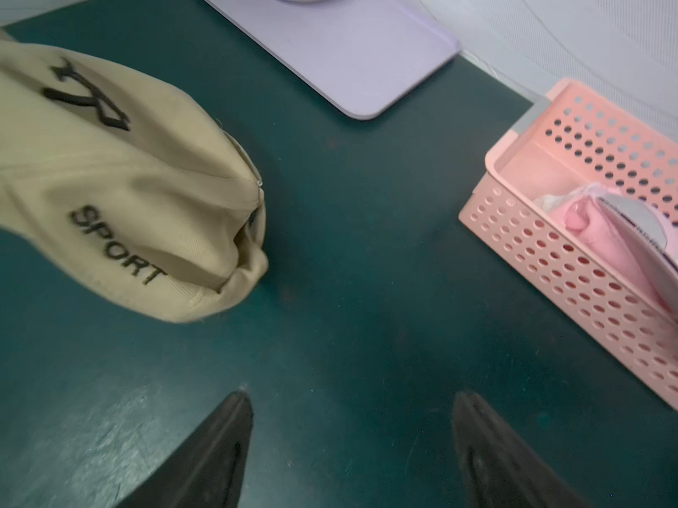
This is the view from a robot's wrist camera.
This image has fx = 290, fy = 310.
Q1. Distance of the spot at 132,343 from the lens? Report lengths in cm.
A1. 25 cm

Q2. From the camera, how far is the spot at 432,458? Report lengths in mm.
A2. 236 mm

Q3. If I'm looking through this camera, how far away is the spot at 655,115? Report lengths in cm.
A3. 38 cm

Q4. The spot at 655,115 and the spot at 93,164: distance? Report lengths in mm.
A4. 617 mm

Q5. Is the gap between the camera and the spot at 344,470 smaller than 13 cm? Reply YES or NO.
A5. NO

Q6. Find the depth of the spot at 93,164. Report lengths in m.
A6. 0.12 m

